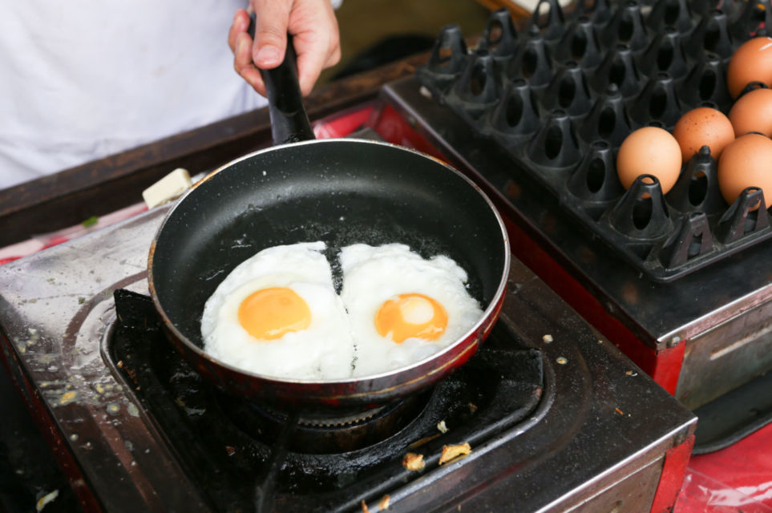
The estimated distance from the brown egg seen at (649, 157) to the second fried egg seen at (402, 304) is 20.9cm.
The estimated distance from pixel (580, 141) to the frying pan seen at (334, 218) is 19.6cm.
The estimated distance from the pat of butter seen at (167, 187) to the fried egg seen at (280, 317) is 21.0cm.
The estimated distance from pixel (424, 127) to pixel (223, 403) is 30.4cm.
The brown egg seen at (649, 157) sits 66.5cm from the camera.
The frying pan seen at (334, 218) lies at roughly 68.5cm from the camera.
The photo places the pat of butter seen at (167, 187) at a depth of 75.0cm.
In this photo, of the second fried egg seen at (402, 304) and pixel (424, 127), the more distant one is pixel (424, 127).
